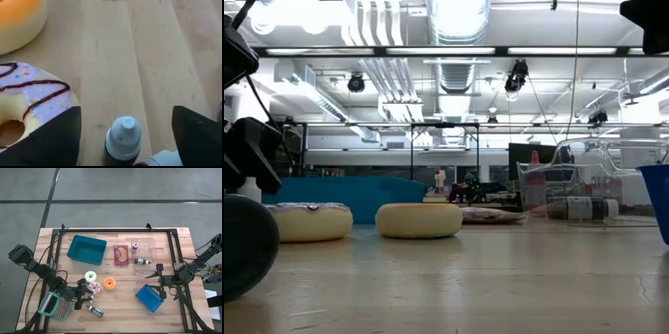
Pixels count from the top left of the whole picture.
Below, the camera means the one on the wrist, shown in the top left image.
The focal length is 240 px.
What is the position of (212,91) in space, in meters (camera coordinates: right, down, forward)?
(0.075, 0.006, 0.178)

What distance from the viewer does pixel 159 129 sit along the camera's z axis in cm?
15.5

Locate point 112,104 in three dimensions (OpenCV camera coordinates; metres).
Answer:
(0.001, 0.014, 0.162)

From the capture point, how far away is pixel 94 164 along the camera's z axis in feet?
0.45

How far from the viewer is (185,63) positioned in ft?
0.62

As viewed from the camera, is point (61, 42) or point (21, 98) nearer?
point (21, 98)

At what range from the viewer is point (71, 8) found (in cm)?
21.2

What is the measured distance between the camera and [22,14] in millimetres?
161

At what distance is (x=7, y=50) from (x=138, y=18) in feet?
0.38

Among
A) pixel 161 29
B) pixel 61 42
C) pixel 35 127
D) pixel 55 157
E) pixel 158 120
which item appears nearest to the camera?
pixel 55 157

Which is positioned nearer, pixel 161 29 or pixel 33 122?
pixel 33 122

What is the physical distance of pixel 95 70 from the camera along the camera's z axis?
175mm

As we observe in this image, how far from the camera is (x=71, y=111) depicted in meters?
0.10

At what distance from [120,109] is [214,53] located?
0.10 meters

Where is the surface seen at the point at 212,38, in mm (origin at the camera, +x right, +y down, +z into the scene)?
(90, -39, 211)

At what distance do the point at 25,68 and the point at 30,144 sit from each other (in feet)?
0.25

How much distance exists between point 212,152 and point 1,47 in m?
0.14

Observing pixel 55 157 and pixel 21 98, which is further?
pixel 21 98

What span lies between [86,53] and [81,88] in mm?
32

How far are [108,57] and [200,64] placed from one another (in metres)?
0.07

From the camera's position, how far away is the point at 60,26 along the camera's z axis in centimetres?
19.7

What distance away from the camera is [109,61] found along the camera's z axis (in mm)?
182

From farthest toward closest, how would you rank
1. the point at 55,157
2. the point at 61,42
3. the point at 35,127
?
the point at 61,42, the point at 35,127, the point at 55,157
